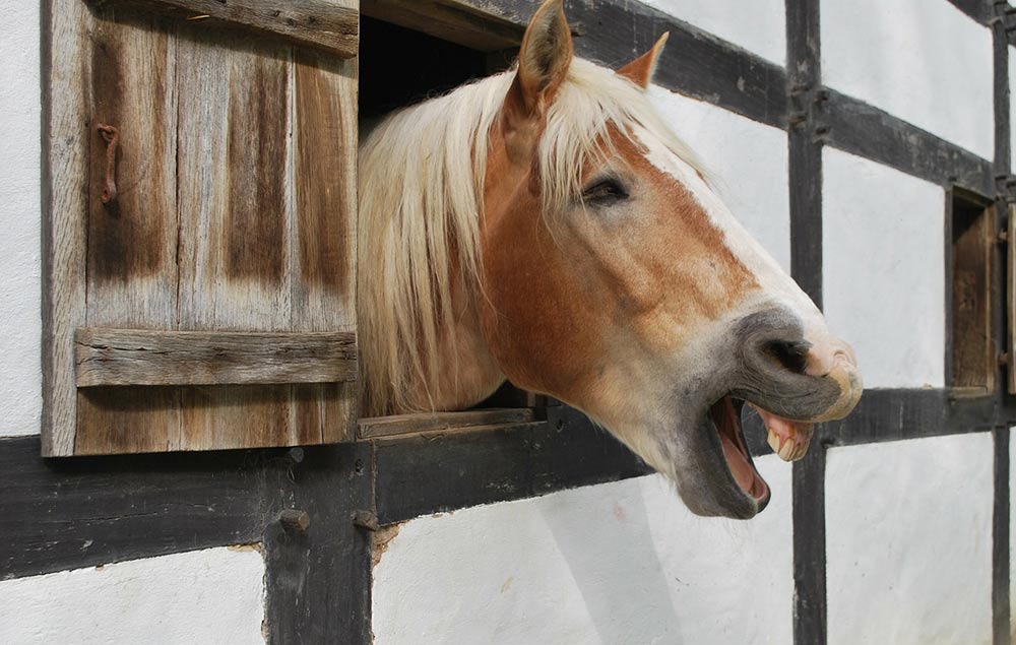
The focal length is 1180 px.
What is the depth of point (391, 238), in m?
2.32
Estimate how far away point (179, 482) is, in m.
1.93
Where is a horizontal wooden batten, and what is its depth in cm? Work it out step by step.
Location: (210, 358)
Endpoints: (74, 358), (355, 358)
Size in pixels = 355 - 74 = 281 px
Actual size ≈ 45.0 cm
Depth = focal length * actual size / size in pixels = 1180 * 45.0 / 281 = 189.0 cm
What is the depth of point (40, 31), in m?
1.79
